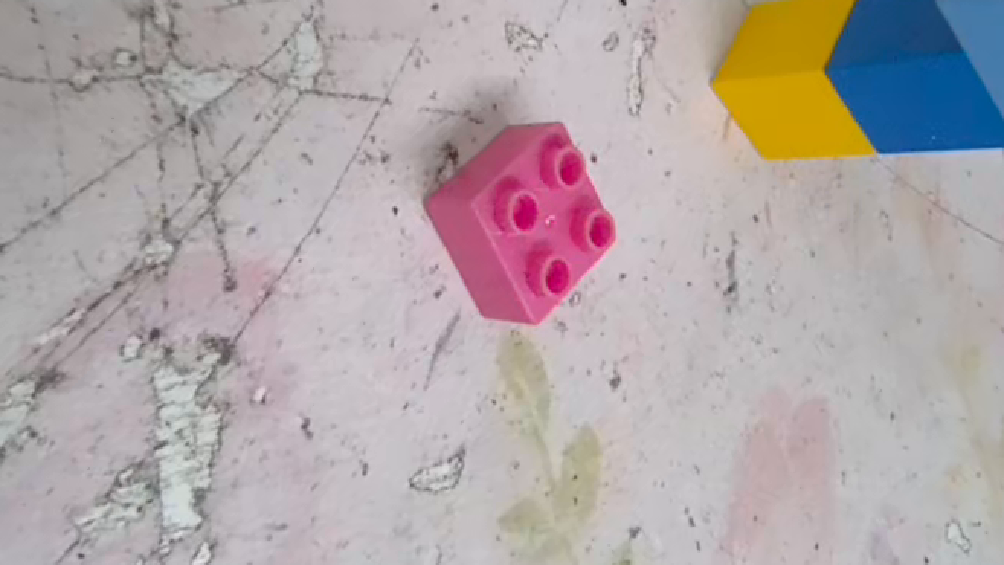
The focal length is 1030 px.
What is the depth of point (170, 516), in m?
0.194
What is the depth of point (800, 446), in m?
0.316
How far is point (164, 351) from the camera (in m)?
0.195
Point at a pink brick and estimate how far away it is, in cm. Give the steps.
Location: (518, 214)
Edges: (453, 263), (594, 187)
Size in the image = √((594 - 453)² + (263 - 187)²) = 160 px
Real size ≈ 3.6 cm
Depth = focal length × real size / size in the image = 1030 × 3.6 / 160 = 23.2 cm
